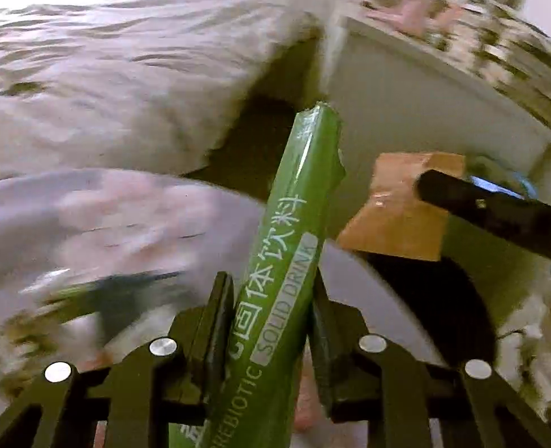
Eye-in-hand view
Query: Using depth, how far is the bed at pixel (51,56) from the white cabinet at pixel (416,90)? Give it in inches.
Result: around 34.1 in
Query: Now find how far the orange-brown wrapper at pixel (396,209) is from the green sachet at pixel (277,271). Give it in inches.
Result: around 4.7 in
Query: What's the depth to the green sachet at pixel (277,271)? Give it in inches.
Result: around 4.0 in
Query: Tell me the distance from the viewpoint to the bed at pixel (51,56). Give it in inches.
Result: around 26.0 in
